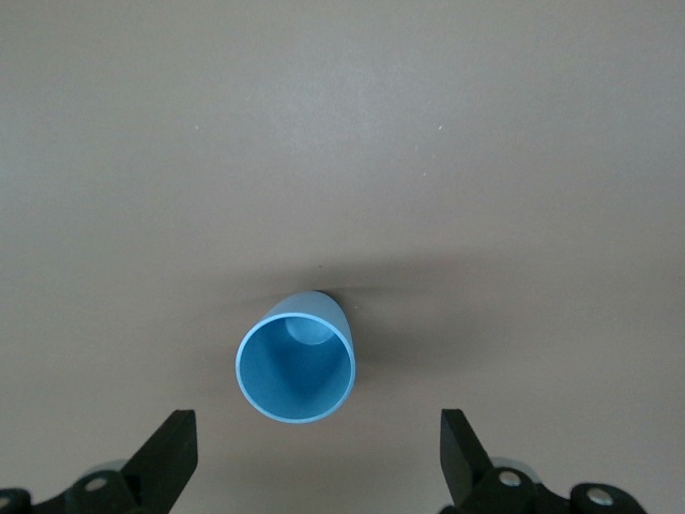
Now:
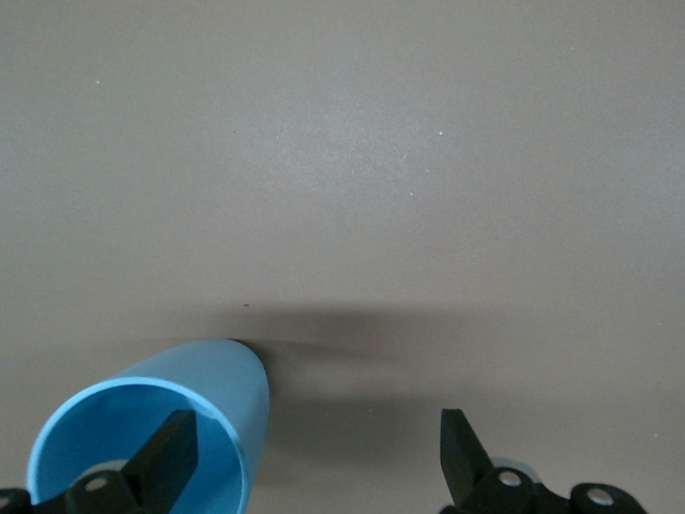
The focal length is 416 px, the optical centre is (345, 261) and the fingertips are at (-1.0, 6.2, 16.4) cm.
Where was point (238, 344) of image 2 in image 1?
[320, 293]
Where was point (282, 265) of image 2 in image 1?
[340, 235]
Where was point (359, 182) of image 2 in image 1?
[385, 170]
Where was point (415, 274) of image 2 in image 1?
[433, 231]
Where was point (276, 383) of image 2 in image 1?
[350, 316]
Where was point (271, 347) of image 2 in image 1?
[341, 292]
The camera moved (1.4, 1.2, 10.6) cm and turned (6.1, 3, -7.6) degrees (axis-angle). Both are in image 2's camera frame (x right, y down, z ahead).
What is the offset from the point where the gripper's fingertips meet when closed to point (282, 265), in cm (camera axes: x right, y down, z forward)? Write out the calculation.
In image 1: (340, 235)
Lens distortion: small
Corrected for the turn = (340, 235) rotated by (-6.1, -3, 7.6) degrees = (319, 277)
Disparity in x = 319 − 282 = 37 px
Pixels from centre = 319 − 345 = -26 px
Depth = (focal length × move right − pixels from centre × move ahead) / disparity = (416 × 1.4 − (-26) × 10.6) / 37 = (582.4 − (-275.6)) / 37 = 858 / 37 = 23.2 cm
Right of the camera = (x − centre x) × depth / focal length = (282 − 345) × 23.2 / 416 = -3.5 cm
Down from the camera = (y − centre y) × depth / focal length = (265 − 261) × 23.2 / 416 = 0.2 cm
Offset = (right, down, depth) − fingertips = (-3.5, 0.2, 23.2) − (-1.0, 6.2, 16.4) = (-2.5, -6.0, 6.8) cm
Between the fingers? no
